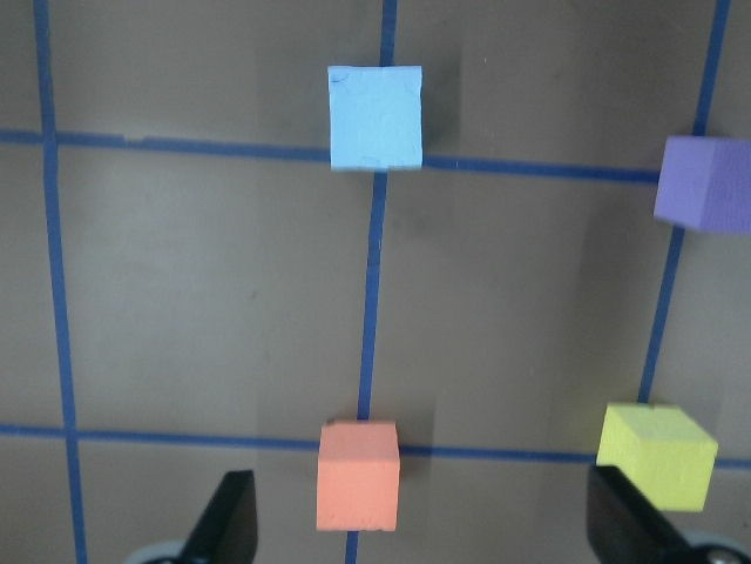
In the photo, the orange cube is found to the left of the gripper.
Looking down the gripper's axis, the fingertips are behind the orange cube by 0.240 m.
